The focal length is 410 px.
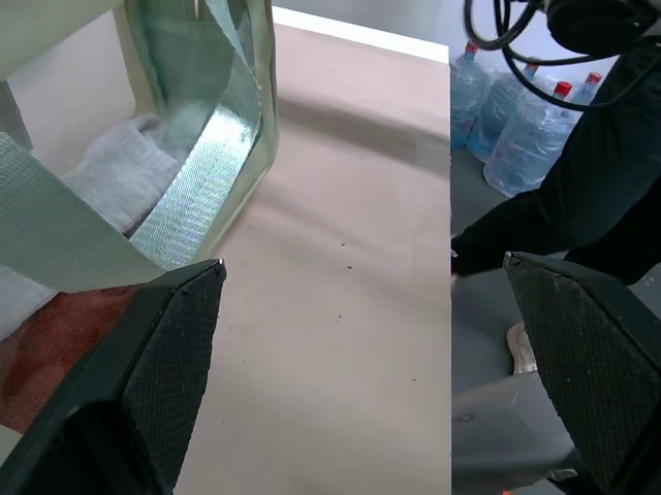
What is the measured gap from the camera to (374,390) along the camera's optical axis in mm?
196

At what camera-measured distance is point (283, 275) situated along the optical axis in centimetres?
24.0

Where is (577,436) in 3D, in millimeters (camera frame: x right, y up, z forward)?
(45, -34, 73)

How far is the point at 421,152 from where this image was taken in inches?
14.58

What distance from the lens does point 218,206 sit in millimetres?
217

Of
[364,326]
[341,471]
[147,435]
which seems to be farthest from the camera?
[364,326]

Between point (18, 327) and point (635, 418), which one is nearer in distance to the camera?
point (635, 418)

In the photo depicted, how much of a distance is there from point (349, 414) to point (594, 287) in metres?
0.136

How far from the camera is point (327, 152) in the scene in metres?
0.345

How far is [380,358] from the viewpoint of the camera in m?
0.209

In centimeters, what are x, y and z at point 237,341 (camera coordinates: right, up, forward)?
(-4.7, -4.7, 20.4)

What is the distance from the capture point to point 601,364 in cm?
6.8

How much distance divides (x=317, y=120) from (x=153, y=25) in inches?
7.35

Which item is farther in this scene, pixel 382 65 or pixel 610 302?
pixel 382 65

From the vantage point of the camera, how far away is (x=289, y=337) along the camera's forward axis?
21.0 centimetres

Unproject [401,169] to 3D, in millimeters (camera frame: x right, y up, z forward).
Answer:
(59, 66, 343)

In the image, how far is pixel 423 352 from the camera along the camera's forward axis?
0.215m

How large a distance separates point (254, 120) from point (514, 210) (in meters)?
0.725

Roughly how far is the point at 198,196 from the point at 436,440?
166mm

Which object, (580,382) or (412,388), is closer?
(580,382)

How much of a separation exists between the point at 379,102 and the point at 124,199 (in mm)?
296

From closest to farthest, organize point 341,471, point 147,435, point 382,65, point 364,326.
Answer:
point 147,435 → point 341,471 → point 364,326 → point 382,65
